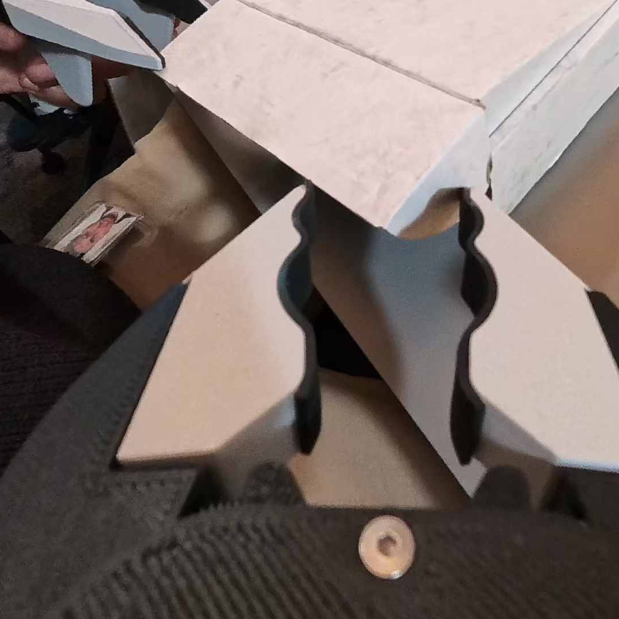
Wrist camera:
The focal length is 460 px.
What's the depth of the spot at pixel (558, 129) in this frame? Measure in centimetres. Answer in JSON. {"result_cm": 16.4}
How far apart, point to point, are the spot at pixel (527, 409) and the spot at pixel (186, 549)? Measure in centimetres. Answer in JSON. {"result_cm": 4.7}
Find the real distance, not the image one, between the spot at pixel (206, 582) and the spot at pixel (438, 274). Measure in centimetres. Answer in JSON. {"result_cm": 16.0}
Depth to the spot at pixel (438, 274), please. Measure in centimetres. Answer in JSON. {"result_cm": 19.4}
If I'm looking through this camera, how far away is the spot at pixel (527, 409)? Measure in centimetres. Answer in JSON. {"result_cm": 6.7}
